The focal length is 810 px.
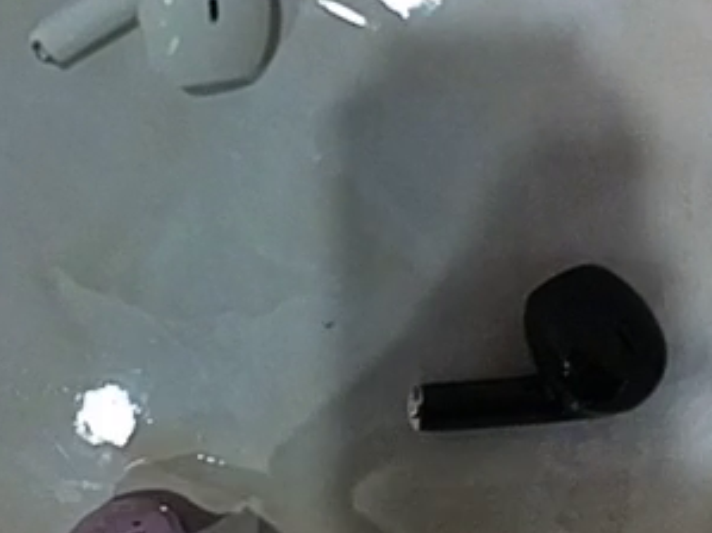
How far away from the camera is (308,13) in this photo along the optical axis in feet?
0.31

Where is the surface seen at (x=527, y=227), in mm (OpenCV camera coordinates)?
(21, -5, 97)

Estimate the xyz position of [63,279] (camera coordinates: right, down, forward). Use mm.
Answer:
(-40, 2, 105)

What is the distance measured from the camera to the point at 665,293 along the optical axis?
97 mm

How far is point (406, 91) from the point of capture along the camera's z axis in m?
0.10

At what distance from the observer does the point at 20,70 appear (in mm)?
100

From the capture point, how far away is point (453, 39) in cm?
9.3

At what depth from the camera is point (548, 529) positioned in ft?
0.35

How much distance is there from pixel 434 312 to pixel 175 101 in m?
0.04

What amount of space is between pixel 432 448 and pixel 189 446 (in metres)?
0.03

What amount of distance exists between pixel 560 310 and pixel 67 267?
0.06m

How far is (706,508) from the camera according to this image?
0.337 ft

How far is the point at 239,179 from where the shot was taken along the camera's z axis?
0.10 m

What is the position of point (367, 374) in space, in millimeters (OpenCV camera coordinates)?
(2, 14, 103)

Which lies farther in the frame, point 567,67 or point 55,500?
point 55,500

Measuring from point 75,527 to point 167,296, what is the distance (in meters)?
0.04

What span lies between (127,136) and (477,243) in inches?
1.82

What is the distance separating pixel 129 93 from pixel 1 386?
0.05m

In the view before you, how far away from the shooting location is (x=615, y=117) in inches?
3.68
